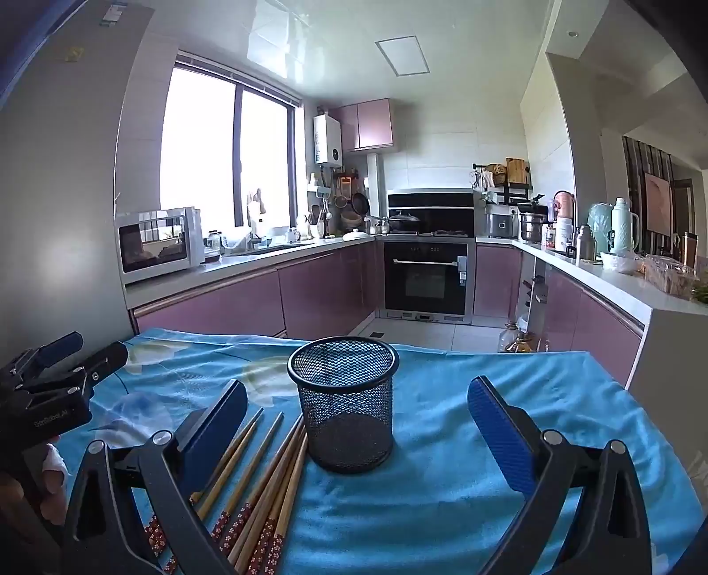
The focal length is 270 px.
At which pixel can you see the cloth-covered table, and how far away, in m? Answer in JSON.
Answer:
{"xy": [553, 398], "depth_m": 0.250}

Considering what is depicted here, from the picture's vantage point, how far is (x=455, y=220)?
241.3 centimetres

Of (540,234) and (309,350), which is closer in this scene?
(309,350)

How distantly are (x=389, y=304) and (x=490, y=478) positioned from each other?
2365mm

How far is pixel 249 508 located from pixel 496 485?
198mm

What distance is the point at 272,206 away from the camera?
214.3 centimetres

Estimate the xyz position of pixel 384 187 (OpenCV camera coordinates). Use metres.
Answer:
(0.315, -1.278, 2.715)

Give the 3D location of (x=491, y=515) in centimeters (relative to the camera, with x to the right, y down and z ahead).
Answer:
(10.0, 15.4, 13.7)

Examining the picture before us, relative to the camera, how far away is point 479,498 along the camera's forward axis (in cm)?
15.6

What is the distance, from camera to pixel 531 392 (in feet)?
0.89

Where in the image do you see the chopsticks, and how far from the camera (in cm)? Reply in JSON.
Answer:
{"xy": [261, 482], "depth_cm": 18.5}

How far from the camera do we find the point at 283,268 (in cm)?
125.4

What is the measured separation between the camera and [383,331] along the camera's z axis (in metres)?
2.29

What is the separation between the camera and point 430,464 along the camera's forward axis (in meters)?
0.20

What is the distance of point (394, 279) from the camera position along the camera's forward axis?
242.7cm

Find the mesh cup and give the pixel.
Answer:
[345,403]

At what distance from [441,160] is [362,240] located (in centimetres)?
132.7

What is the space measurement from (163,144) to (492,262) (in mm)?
2482

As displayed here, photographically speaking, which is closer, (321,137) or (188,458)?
(188,458)

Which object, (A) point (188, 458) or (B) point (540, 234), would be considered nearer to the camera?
(A) point (188, 458)
